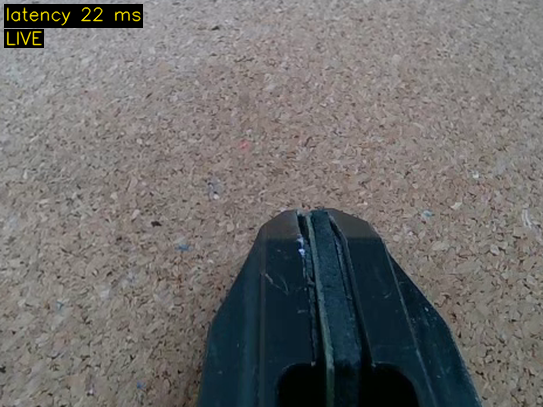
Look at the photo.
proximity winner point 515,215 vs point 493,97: point 515,215
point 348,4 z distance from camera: 0.175 m
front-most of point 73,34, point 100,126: point 100,126
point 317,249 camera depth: 0.082 m
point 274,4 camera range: 0.175 m
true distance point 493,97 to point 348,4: 0.068 m
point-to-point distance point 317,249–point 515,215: 0.063 m
